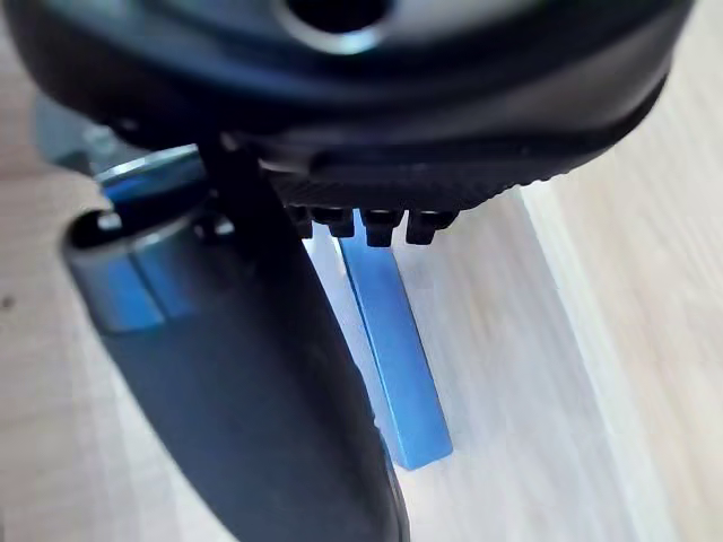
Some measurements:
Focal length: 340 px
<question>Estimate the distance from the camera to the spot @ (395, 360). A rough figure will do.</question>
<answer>18 cm</answer>
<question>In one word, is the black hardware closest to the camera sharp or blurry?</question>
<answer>Blurry</answer>
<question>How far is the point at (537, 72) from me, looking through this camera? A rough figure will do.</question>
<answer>4 cm</answer>
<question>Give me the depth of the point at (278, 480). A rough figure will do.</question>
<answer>6 cm</answer>
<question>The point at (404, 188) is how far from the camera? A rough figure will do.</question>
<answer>7 cm</answer>
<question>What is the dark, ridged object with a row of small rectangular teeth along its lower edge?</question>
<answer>It appears to be part of the robot's gripper or wrist assembly.</answer>
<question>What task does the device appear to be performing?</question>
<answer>It appears to be positioned over a blue object on a light wooden surface, possibly to grasp it.</answer>
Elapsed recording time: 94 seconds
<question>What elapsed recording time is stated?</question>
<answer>The stated elapsed recording time is 94 seconds.</answer>
